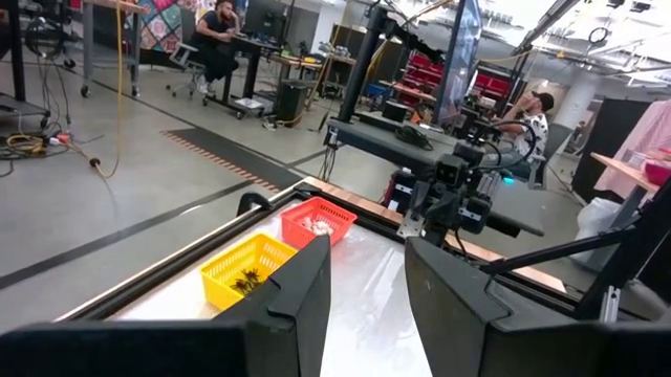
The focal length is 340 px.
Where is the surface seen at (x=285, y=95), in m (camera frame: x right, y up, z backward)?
(-0.712, 1.297, -4.562)

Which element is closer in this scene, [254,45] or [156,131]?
[156,131]

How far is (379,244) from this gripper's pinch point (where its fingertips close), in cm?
70.2

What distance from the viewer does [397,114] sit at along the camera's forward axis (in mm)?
1469

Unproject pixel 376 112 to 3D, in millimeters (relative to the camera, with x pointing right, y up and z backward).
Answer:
(166, 346, -1477)

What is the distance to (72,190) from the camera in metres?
2.158

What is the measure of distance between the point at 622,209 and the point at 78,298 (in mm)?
3611

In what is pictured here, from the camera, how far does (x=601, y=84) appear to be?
170.53 inches

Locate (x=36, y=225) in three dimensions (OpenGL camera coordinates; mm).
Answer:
(-1616, -179, -1794)

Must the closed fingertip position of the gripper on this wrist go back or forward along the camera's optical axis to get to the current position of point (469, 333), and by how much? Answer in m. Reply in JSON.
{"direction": "back", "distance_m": 0.044}

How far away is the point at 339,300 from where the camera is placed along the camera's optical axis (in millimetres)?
587

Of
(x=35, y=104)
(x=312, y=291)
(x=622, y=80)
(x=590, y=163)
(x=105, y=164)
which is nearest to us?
(x=312, y=291)

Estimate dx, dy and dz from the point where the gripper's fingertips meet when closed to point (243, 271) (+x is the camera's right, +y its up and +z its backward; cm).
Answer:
(-17.2, -11.7, -47.0)

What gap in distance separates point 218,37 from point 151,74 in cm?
184.2

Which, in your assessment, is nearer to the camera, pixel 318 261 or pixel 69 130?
pixel 318 261

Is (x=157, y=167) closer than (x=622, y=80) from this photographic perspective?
Yes

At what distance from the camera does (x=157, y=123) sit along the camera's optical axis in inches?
142.44

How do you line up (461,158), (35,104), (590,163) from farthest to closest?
(590,163) > (35,104) > (461,158)

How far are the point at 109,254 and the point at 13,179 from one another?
1005 millimetres

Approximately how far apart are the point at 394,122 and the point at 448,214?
0.831 metres

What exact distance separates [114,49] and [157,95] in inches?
30.02

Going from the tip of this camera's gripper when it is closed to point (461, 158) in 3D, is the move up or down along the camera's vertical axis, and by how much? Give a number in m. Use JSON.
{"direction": "up", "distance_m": 0.086}

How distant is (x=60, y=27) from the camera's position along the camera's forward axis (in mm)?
3818

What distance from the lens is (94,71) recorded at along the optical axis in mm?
4550

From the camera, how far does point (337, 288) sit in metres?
0.611

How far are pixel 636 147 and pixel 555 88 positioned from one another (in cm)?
194.2

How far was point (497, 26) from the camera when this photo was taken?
4.627 meters
